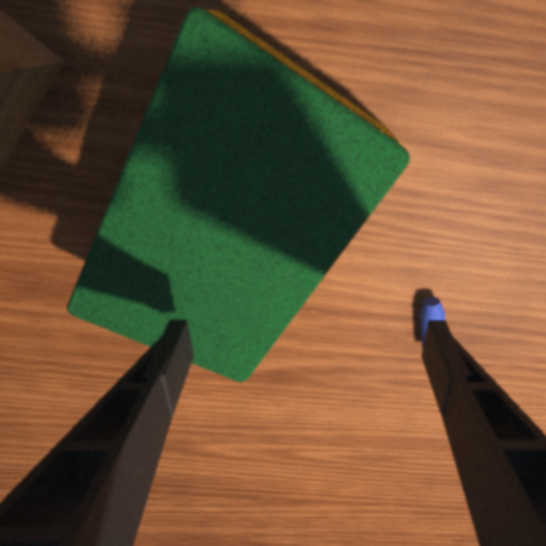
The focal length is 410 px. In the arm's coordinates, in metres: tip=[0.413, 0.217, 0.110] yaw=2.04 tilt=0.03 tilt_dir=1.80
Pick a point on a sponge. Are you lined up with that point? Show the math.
Sponge: at (232, 198)
Where the gripper would land: (305, 262)
Offset right in the picture ≈ -0.022 m
Offset up in the picture ≈ 0.040 m
Picture right, in the arm's axes = (cos(yaw), sin(yaw)) = (cos(2.04), sin(2.04)) = (-0.452, 0.892)
Picture up, in the arm's axes = (-sin(yaw), cos(yaw)) = (-0.892, -0.452)
Move = offset right * picture right + offset up * picture up = -0.022 * (-0.452, 0.892) + 0.040 * (-0.892, -0.452) = (-0.026, -0.038) m
New position = tip + move = (0.413, 0.217) + (-0.026, -0.038) = (0.387, 0.179) m
Distance to move = sqrt((-0.026)^2 + (-0.038)^2) = 0.046 m
Lined up (within 0.02 m)? 0.046 >= 0.02, so no
